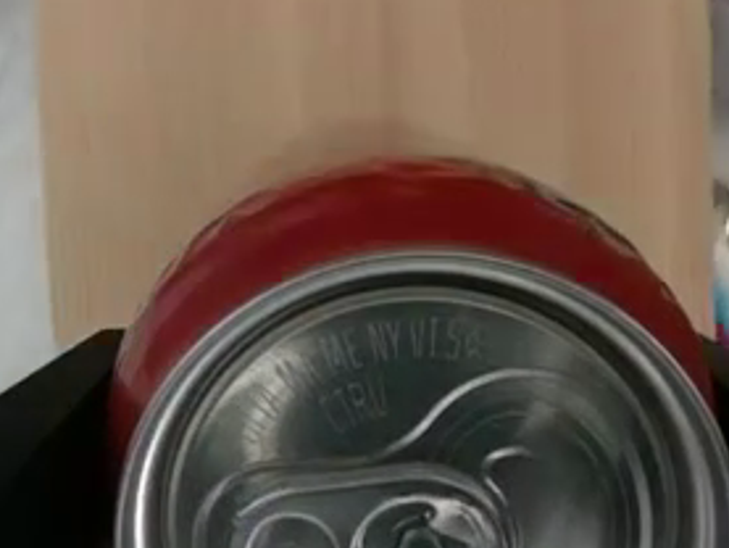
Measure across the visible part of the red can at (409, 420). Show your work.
Actual size ≈ 5.5 cm
Opposite edges: (111, 420), (714, 420)
Size in the image = 714 - 111 = 603 px
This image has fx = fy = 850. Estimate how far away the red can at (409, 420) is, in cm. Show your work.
Distance from the camera = focal length × actual size / size in the image = 850 × 5.5 / 603 = 7.8 cm
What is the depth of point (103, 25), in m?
0.234
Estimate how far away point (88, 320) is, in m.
0.237
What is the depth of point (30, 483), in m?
0.069
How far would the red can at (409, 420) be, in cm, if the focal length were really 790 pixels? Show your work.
Distance from the camera = focal length × actual size / size in the image = 790 × 5.5 / 603 = 7.2 cm
